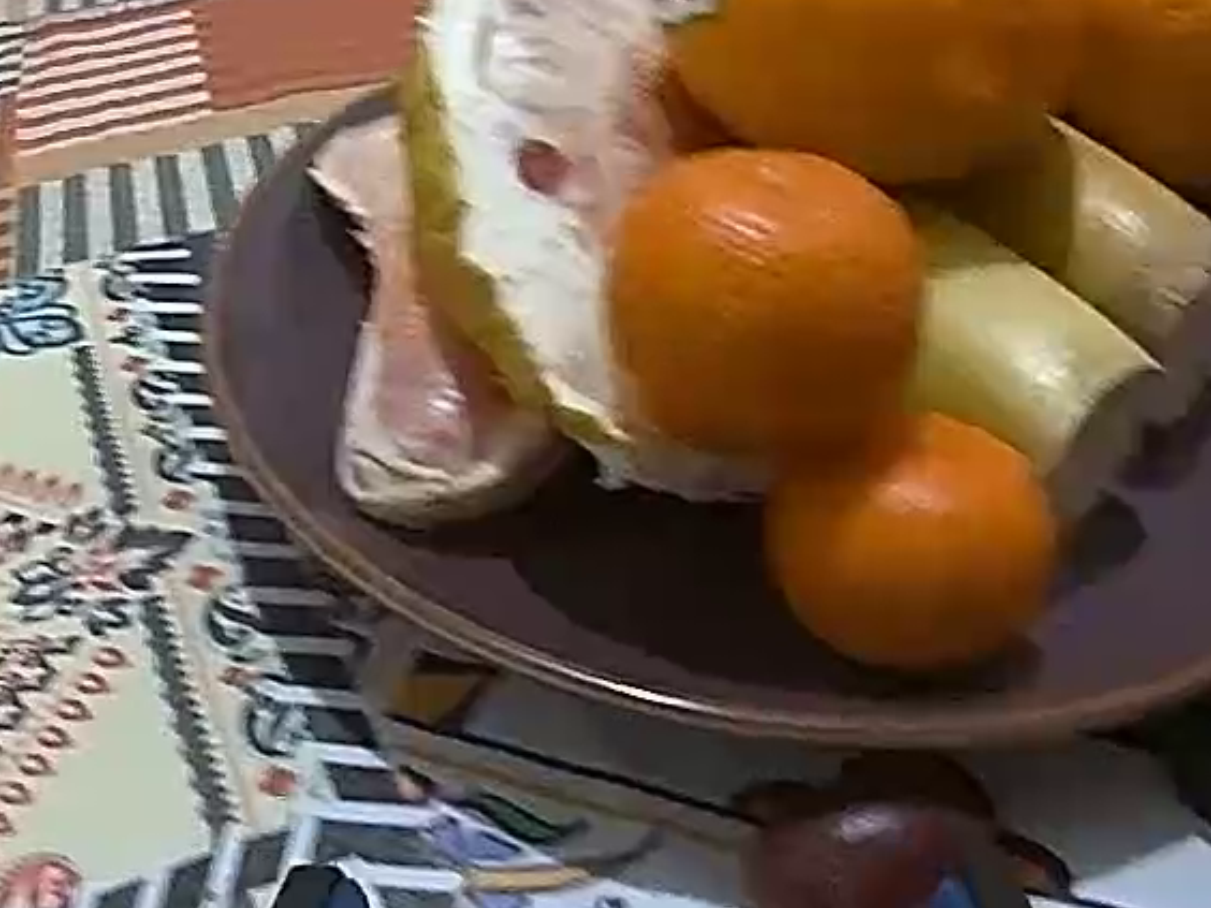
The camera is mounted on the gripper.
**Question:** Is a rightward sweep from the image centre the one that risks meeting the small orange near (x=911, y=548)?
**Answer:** Yes

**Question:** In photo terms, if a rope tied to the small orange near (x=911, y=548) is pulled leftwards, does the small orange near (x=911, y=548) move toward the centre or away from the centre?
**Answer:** Toward the centre

